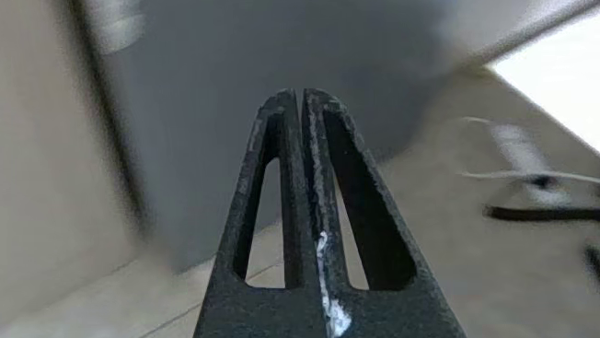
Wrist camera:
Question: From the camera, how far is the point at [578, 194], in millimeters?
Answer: 1291 mm

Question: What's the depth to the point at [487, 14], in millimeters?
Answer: 1320 mm

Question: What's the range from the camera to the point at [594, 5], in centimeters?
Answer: 165.3 cm

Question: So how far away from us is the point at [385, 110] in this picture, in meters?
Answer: 1.171 m

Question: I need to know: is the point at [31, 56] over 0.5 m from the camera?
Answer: Yes

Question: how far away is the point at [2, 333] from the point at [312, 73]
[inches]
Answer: 28.4 in

